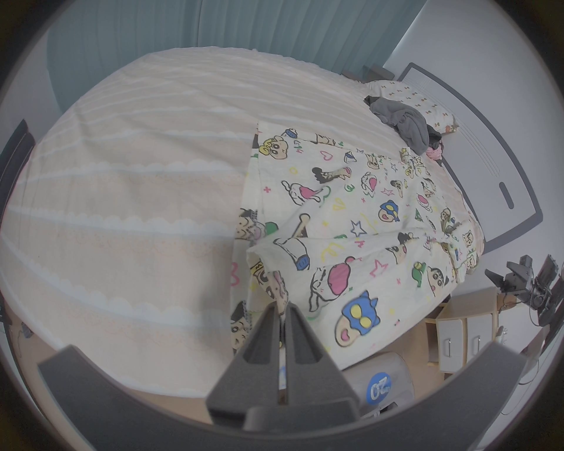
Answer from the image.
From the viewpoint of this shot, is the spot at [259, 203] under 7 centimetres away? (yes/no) no
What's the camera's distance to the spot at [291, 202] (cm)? 15.9 centimetres
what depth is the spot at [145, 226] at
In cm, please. 11.6 centimetres
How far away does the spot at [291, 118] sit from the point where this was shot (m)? 0.252 metres
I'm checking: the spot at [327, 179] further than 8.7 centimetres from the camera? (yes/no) yes
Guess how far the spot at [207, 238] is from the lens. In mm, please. 129 millimetres
